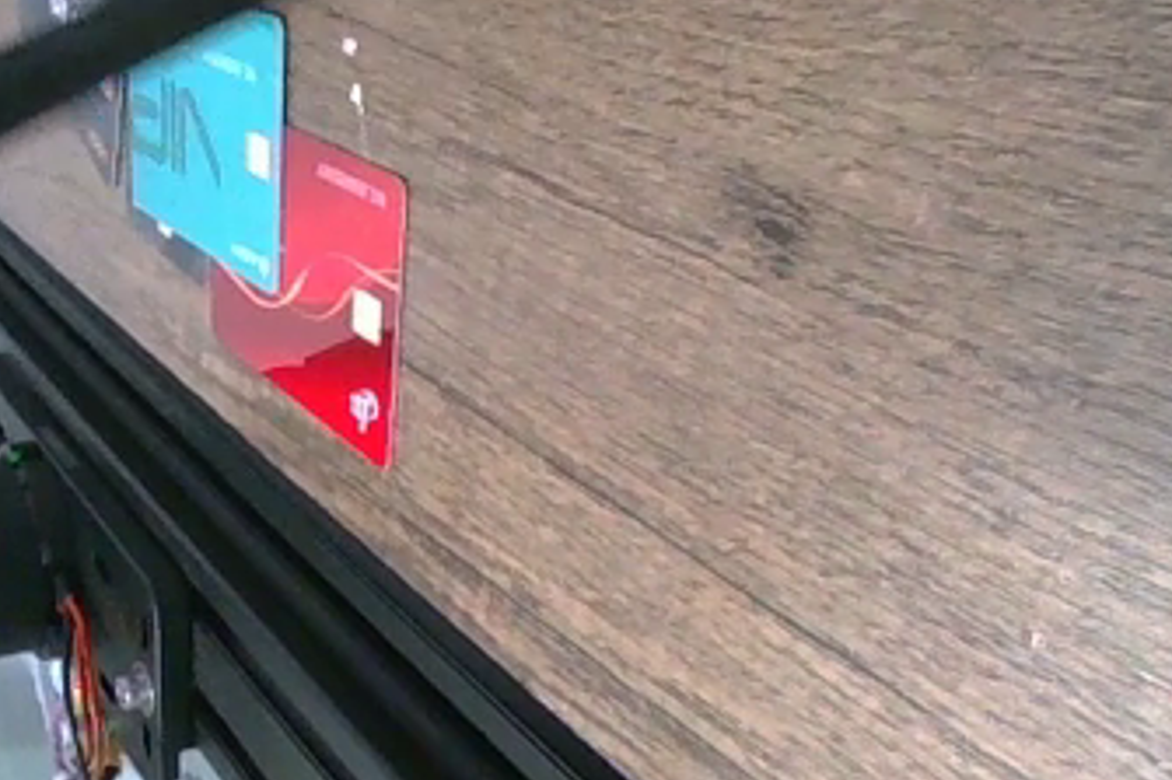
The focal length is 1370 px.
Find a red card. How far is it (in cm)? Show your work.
Position in the image: (316, 337)
Opposite edges: (301, 403), (314, 138)
Apparent size = √((314 - 301)² + (403 - 138)²) = 265 px
Physical size ≈ 5.3 cm
Distance from the camera = focal length · physical size / apparent size = 1370 · 5.3 / 265 = 27.4 cm
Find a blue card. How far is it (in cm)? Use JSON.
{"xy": [208, 99], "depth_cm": 29.4}
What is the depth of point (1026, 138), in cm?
13.3
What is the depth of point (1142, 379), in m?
0.127
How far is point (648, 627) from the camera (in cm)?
19.8
